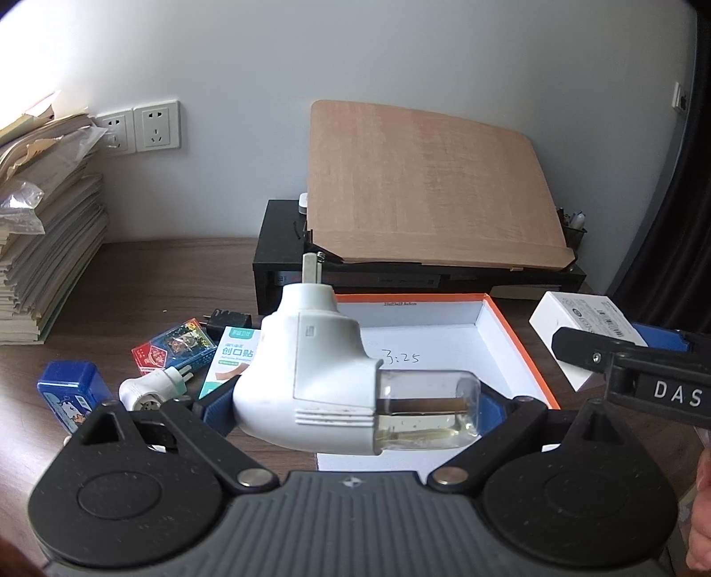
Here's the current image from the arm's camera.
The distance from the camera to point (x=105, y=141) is 401 mm.
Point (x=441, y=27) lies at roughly 374 mm from the camera.
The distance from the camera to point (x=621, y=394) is 89 mm.
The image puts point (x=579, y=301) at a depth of 172 mm.
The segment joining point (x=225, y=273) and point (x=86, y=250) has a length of 276 mm.
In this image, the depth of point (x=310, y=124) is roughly 421 mm.
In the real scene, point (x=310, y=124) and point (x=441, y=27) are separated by 274 mm, point to point.
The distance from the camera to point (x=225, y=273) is 467 mm.
